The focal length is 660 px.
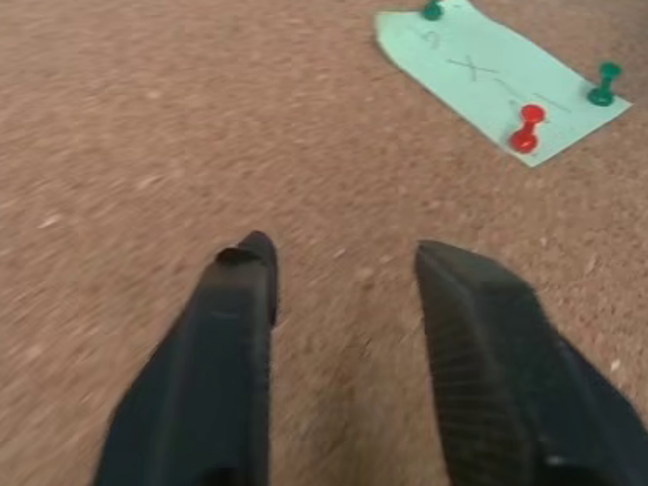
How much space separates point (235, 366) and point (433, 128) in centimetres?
13.8

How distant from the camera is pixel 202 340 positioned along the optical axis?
0.07 meters

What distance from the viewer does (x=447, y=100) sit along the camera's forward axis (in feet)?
0.67

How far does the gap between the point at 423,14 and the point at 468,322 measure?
17.5 cm

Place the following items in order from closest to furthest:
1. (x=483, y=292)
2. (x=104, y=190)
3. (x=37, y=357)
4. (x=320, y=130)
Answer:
(x=483, y=292)
(x=37, y=357)
(x=104, y=190)
(x=320, y=130)

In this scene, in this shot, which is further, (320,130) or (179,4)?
(179,4)

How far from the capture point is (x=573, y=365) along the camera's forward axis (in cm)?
7.3

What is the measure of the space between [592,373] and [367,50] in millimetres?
165

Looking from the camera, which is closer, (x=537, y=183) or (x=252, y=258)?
(x=252, y=258)

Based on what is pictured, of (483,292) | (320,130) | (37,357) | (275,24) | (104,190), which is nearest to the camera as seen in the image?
(483,292)

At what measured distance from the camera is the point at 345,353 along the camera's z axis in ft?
0.47

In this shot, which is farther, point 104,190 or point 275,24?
point 275,24

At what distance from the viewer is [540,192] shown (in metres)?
0.18

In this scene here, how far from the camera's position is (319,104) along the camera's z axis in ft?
0.65

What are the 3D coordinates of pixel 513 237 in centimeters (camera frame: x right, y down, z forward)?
(4.8, -0.2, 17.1)

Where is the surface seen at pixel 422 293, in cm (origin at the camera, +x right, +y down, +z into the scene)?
(1.6, 0.8, 10.9)

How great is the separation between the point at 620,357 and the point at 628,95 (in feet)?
0.34

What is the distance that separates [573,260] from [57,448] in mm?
126

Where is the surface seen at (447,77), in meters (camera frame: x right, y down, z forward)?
(0.039, -0.053, 0.210)

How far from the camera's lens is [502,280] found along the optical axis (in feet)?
0.28

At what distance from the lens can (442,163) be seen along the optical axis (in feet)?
0.61

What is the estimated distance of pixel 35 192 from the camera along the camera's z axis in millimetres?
163

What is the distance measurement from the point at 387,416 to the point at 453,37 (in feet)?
0.47
